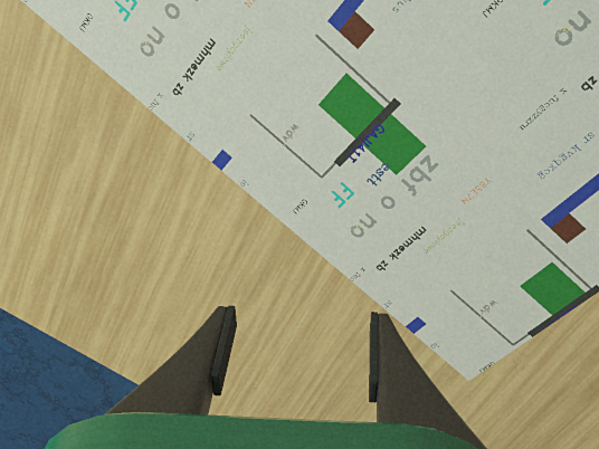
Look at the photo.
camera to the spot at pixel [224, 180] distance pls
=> Close to 35.8 cm.
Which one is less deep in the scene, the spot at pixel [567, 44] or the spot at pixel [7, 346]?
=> Pretty sure it's the spot at pixel [567, 44].
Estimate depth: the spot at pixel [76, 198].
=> It's 39.0 cm away.
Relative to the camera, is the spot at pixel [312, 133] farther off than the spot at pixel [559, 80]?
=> Yes
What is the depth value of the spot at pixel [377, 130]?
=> Approximately 32.1 cm.
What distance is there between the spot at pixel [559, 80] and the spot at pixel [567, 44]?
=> Estimated: 1.5 cm.
